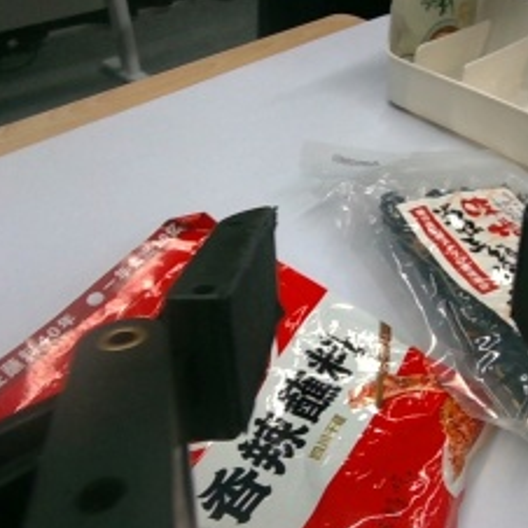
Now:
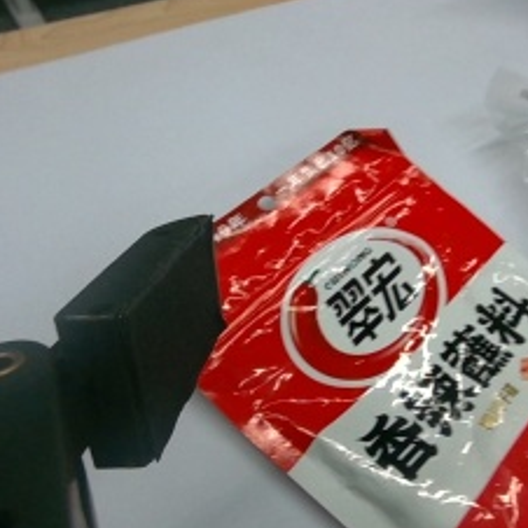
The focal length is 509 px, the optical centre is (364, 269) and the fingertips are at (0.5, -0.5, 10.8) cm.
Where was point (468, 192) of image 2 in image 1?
[295, 252]
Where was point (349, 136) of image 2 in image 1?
[171, 224]
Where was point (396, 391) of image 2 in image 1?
[234, 444]
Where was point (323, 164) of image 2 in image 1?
[149, 254]
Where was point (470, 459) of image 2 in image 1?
[300, 490]
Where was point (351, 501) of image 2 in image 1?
out of view
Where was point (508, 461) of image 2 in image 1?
[333, 484]
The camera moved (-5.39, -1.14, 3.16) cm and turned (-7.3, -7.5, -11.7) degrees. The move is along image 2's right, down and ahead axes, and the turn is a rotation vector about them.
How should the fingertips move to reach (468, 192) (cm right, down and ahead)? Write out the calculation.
Same point in image 1: (295, 252)
Lens distortion: small
With the camera's turn undone = (295, 252) rotated by (7.3, 7.5, 11.7) degrees = (373, 180)
Disparity in x = 373 − 468 = -95 px
Pixels from centre = 373 − 364 = 9 px
Depth = (focal length × move right − pixels from centre × move ahead) / disparity = (509 × (-5.39) − 9 × 3.16) / (-95) = (-2743.51 − 28.44) / (-95) = -2771.95 / (-95) = 29.2 cm
Right of the camera = (x − centre x) × depth / focal length = (468 − 364) × 29.2 / 509 = 6.0 cm
Down from the camera = (y − centre y) × depth / focal length = (192 − 269) × 29.2 / 509 = -4.4 cm
Offset = (right, down, depth) − fingertips = (6.0, -4.4, 29.2) − (0.5, -0.5, 10.8) = (5.5, -3.9, 18.4) cm
Between the fingers? no
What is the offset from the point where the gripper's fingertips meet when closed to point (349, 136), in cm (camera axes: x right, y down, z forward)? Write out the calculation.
Same point in image 1: (171, 224)
Lens distortion: small
With the camera's turn undone = (171, 224) rotated by (7.3, 7.5, 11.7) degrees = (259, 130)
Disparity in x = 259 − 349 = -90 px
Pixels from centre = 259 − 364 = -105 px
Depth = (focal length × move right − pixels from centre × move ahead) / disparity = (509 × (-5.39) − (-105) × 3.16) / (-90) = (-2743.51 − (-331.8)) / (-90) = -2411.71 / (-90) = 26.8 cm
Right of the camera = (x − centre x) × depth / focal length = (349 − 364) × 26.8 / 509 = -0.8 cm
Down from the camera = (y − centre y) × depth / focal length = (136 − 269) × 26.8 / 509 = -7.0 cm
Offset = (right, down, depth) − fingertips = (-0.8, -7.0, 26.8) − (0.5, -0.5, 10.8) = (-1.3, -6.5, 16.0) cm
Between the fingers? no
